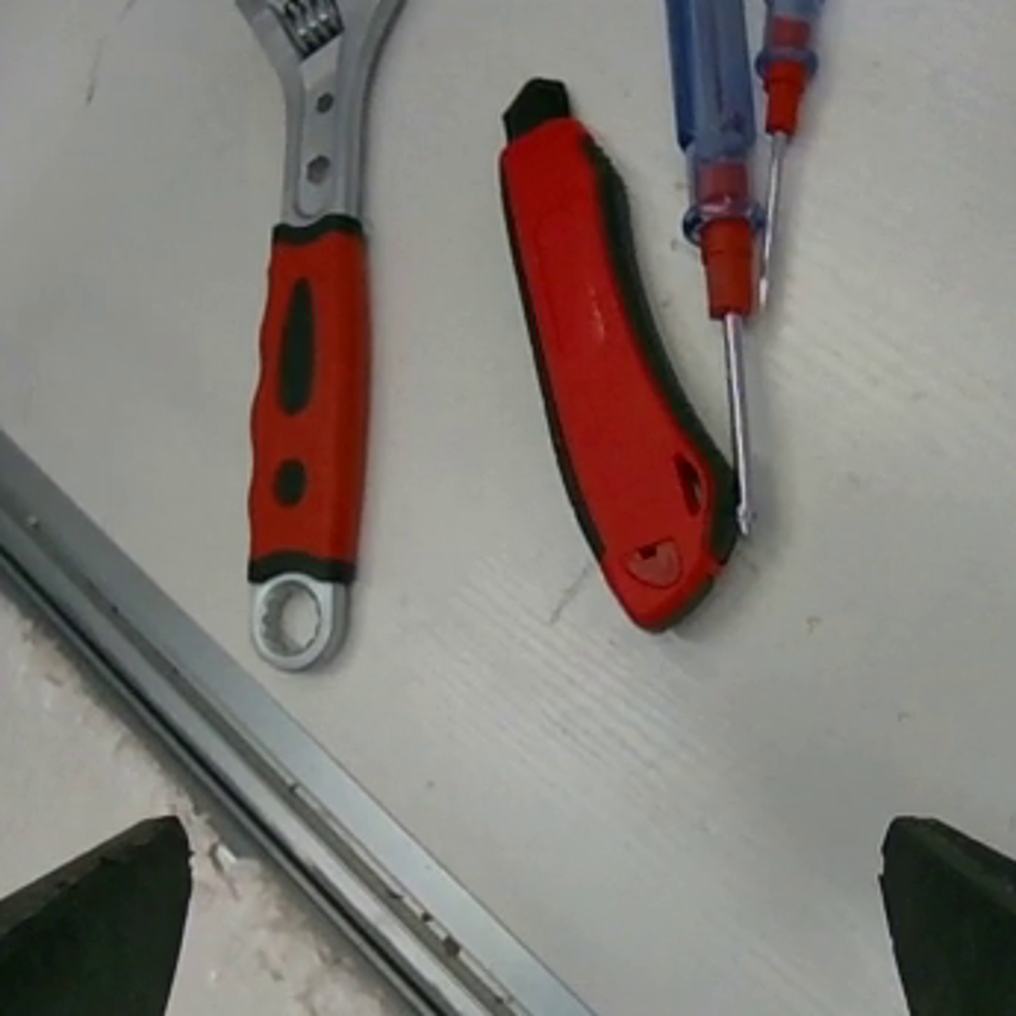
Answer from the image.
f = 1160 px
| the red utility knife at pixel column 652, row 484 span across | 0.03 meters |
